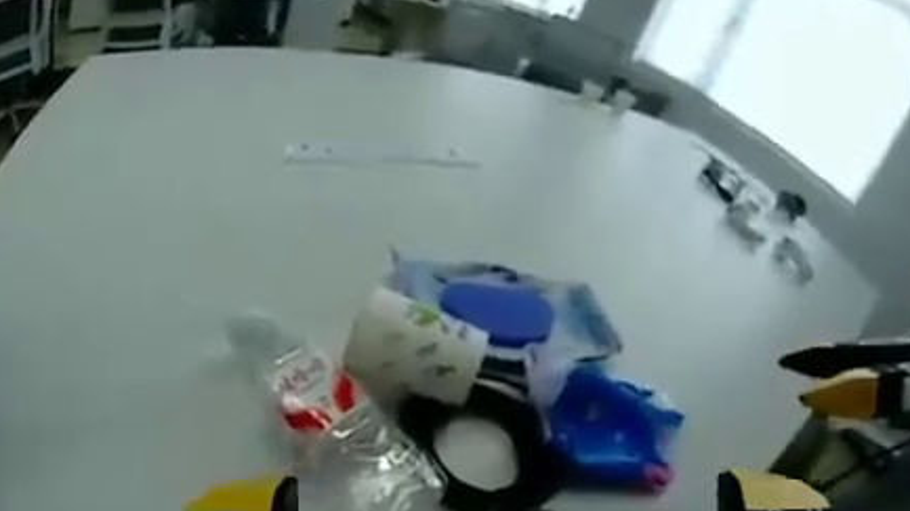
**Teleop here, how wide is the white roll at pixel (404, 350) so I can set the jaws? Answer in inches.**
3.1 in

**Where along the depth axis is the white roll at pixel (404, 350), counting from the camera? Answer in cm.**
26.1 cm

